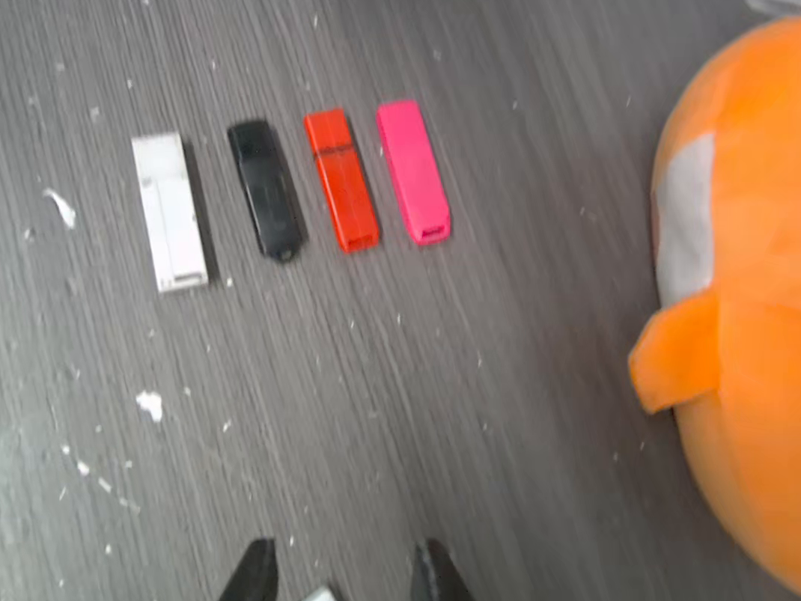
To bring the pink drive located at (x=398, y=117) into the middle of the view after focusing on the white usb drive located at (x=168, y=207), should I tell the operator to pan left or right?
Right
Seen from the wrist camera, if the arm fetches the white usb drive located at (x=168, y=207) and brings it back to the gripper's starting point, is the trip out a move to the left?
Yes
